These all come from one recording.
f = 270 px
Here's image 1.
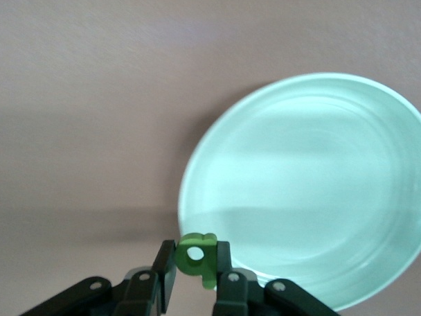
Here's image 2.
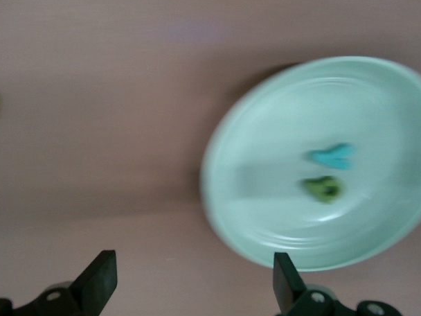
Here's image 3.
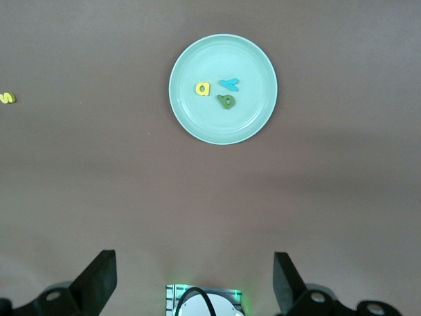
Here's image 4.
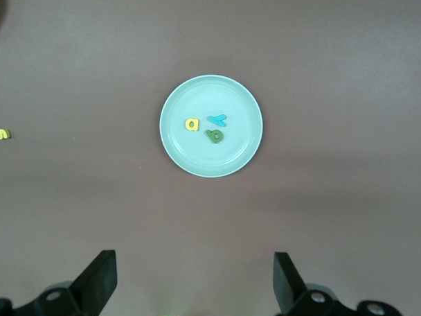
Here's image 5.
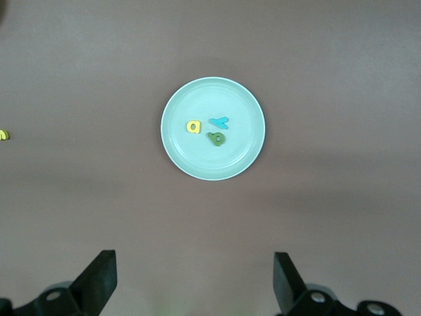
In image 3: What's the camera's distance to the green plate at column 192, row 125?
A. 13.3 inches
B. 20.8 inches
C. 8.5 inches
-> B
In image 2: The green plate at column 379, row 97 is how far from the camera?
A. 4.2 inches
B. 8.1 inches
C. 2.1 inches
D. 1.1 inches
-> B
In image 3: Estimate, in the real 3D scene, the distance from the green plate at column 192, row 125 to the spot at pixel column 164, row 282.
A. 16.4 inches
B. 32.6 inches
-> A
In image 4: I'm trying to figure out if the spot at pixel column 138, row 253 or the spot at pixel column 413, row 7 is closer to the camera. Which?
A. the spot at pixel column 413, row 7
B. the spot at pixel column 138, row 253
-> A
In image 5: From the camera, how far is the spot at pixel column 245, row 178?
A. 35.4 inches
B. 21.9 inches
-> B
